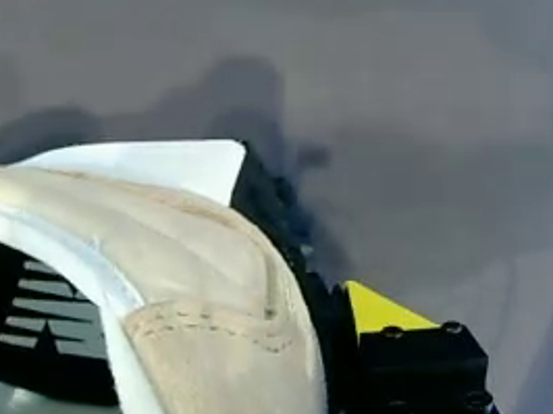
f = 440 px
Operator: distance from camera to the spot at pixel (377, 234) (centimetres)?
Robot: Looks like 39.5 centimetres.
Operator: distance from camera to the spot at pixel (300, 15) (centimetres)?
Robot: Looks like 36.0 centimetres.
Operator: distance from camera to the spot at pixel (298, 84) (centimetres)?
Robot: Looks like 37.0 centimetres.
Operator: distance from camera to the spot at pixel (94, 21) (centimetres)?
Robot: Looks like 34.8 centimetres.
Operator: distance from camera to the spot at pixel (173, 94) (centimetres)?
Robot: Looks like 36.4 centimetres.
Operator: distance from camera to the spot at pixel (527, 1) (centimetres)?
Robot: Looks like 37.1 centimetres.
